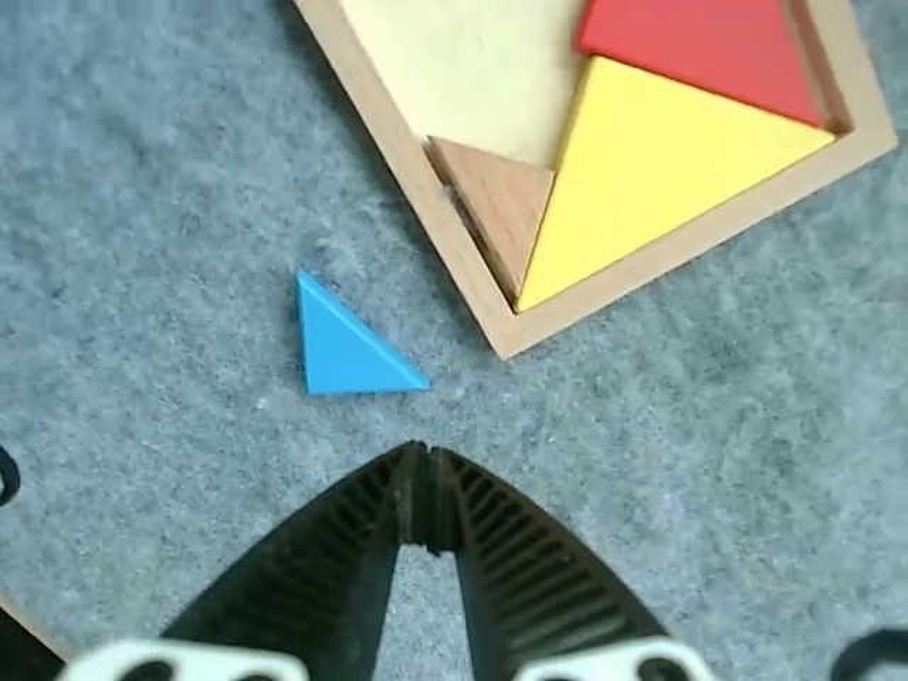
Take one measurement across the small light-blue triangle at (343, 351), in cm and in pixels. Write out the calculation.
Actual span ≈ 2.5 cm
Edge pixels: (309, 392), (367, 325)
Span in pixels = √((367 − 309)² + (392 − 325)²) = 89 px
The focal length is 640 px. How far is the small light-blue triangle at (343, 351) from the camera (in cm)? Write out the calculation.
Distance = focal length × actual span / span in pixels = 640 × 2.5 / 89 = 18.0 cm
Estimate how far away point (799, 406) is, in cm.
19.2
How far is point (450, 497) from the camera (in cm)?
11.2
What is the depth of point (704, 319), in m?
0.185
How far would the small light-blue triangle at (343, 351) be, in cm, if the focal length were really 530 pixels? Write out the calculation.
Distance = focal length × actual span / span in pixels = 530 × 2.5 / 89 = 14.9 cm
